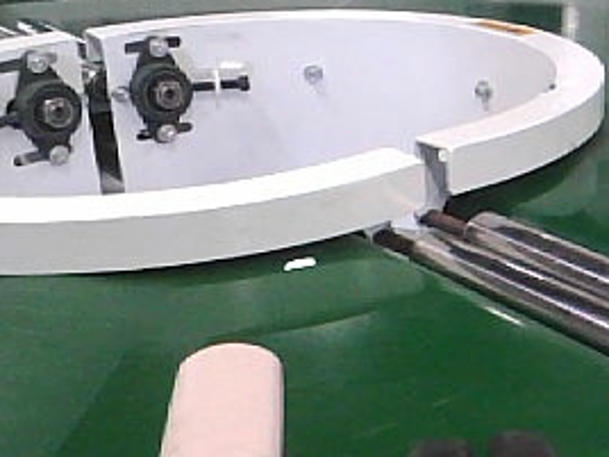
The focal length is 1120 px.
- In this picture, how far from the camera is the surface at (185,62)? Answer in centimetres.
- 116.5 cm
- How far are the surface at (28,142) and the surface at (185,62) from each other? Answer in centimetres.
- 17.6 cm
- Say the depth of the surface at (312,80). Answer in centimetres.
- 117.5 cm
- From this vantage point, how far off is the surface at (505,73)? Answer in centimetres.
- 102.5 cm
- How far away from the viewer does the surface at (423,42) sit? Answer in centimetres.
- 111.5 cm
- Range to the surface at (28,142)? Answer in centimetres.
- 109.0 cm
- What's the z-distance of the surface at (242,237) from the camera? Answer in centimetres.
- 64.6 cm
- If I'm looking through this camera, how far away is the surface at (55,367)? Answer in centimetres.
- 55.5 cm
